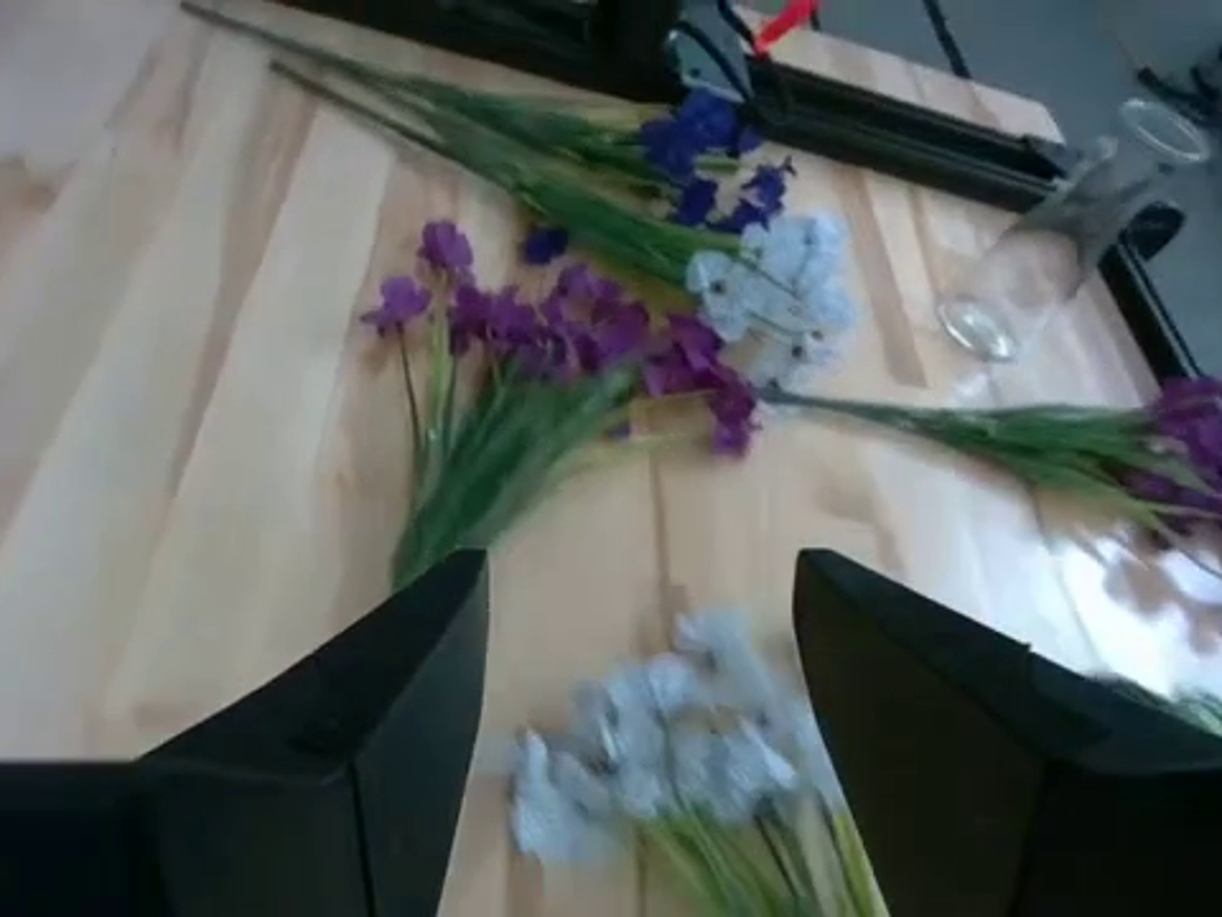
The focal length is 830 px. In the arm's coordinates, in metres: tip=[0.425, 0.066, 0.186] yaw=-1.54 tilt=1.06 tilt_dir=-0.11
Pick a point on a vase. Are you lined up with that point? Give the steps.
Vase: at (1027, 276)
Spot straight below the gripper: (458, 886)
Gap right in the picture ≈ 0.278 m
Gap up in the picture ≈ 0.312 m
Picture right, in the arm's axes = (cos(yaw), sin(yaw)) = (cos(-1.54), sin(-1.54)) = (0.031, -1.000)
Picture up, in the arm's axes = (-sin(yaw), cos(yaw)) = (1.000, 0.031)
Move = gap right × picture right + gap up × picture up = 0.278 × (0.031, -1.000) + 0.312 × (1.000, 0.031) = (0.321, -0.268) m
Target = tip + move = (0.425, 0.066) + (0.321, -0.268) = (0.746, -0.202) m
Length of the move = √(0.321² + (-0.268)²) = 0.418 m
Lined up (within 0.02 m)? 0.418 ≥ 0.02, so no
